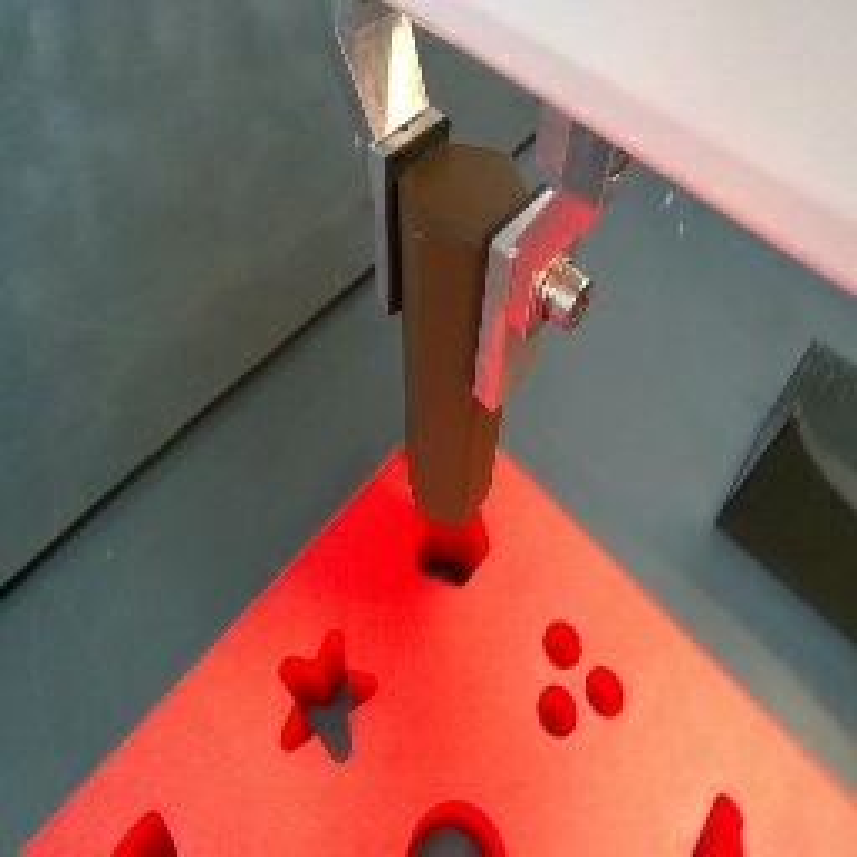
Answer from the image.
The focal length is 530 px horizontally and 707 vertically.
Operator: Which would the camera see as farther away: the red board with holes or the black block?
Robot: the black block
